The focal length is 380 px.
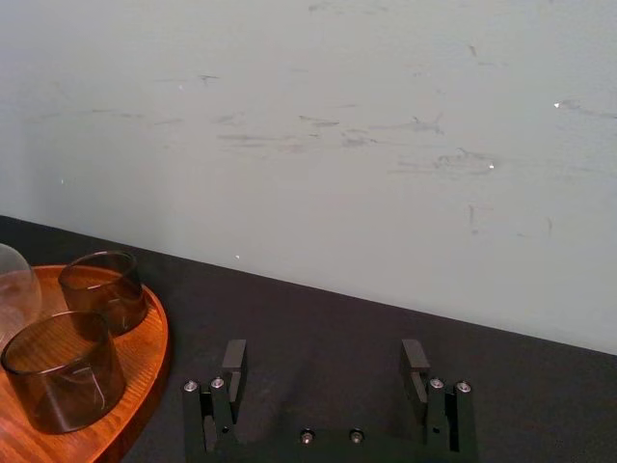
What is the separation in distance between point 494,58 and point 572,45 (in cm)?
5.2

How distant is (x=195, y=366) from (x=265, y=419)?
87 millimetres

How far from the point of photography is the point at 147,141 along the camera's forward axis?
0.466m

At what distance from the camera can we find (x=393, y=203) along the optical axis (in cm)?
37.7

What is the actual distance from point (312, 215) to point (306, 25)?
18.4 centimetres

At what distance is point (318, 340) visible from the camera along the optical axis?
1.182 ft

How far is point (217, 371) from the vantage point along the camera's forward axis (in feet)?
1.065

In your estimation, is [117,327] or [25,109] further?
[25,109]

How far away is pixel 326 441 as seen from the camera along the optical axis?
0.121 m

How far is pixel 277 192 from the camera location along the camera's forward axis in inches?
16.66

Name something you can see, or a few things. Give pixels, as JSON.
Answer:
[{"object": "glass", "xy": [62, 369]}]

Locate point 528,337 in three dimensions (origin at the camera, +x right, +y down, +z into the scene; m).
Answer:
(0.210, 0.096, 0.363)

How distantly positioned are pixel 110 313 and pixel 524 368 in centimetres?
37.3

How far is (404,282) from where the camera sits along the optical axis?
40.6 cm

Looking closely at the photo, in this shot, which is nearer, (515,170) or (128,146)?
(515,170)

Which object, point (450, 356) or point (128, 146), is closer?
point (450, 356)

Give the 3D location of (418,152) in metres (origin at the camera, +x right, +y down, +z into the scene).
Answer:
(0.099, -0.078, 0.348)

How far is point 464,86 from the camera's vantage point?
313 mm
